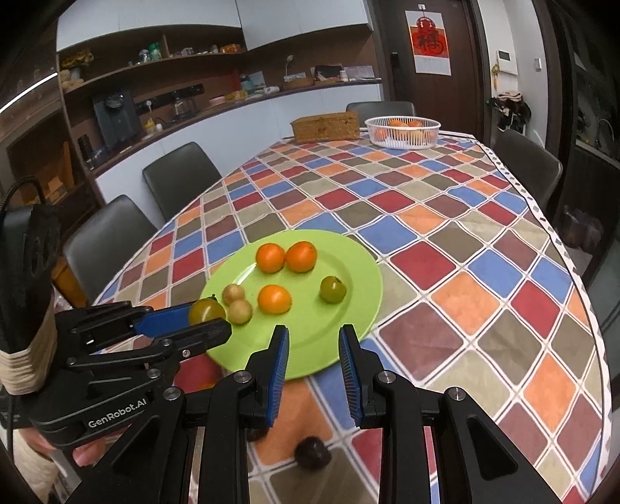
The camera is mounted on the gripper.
Q1. Check: the dark plum at (313, 457) nearer than 0.3 metres to camera?
A1. Yes.

Q2. How far does the camera sit from the spot at pixel (223, 275)? Round it.
A2. 0.31 metres.

Q3. For this image, is the camera closer to the spot at pixel (346, 456) or not, when compared with the spot at pixel (181, 212)?
A3. Yes.

Q4. I want to know how far the spot at pixel (335, 273) is from the camera. Round it.
A4. 0.29 metres.

